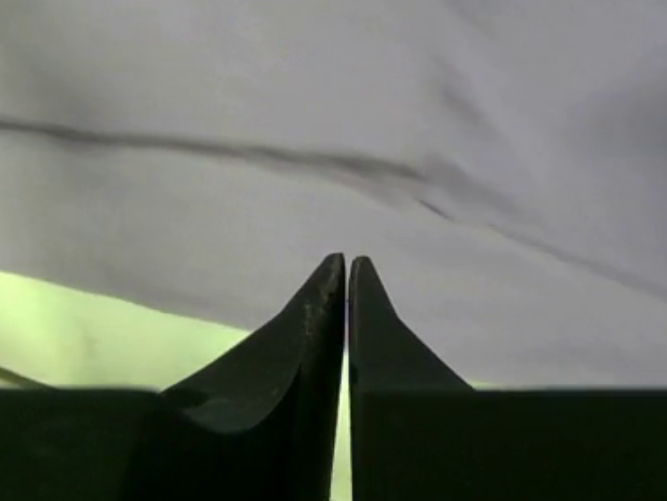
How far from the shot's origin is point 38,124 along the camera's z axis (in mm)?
399

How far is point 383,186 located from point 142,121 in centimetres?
13.7

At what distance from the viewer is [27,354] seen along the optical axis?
597 millimetres

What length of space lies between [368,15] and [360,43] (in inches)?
0.45

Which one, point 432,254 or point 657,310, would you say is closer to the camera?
point 657,310

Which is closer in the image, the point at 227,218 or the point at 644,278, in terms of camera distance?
the point at 644,278

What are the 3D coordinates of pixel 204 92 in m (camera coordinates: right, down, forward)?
(-0.056, -0.069, 0.300)

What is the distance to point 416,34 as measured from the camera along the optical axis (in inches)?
8.78

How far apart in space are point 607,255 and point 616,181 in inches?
1.10

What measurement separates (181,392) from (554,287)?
0.188 meters

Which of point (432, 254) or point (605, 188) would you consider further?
point (432, 254)

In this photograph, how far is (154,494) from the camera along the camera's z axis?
1.48 inches

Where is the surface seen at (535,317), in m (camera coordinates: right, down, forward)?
(0.074, 0.025, 0.256)

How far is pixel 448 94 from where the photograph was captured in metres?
0.228

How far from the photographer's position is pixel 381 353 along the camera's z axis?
0.309 ft

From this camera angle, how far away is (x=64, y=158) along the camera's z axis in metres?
0.399

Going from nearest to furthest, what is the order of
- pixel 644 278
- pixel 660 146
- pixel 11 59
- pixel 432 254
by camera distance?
pixel 660 146, pixel 644 278, pixel 432 254, pixel 11 59

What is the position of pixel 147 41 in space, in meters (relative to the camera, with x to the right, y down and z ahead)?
(-0.082, -0.093, 0.304)

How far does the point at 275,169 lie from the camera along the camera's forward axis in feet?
0.977

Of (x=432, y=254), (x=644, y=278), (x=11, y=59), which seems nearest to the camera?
(x=644, y=278)

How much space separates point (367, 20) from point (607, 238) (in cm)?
10.8

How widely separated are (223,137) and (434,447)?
0.285 m

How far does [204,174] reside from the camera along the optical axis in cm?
32.9
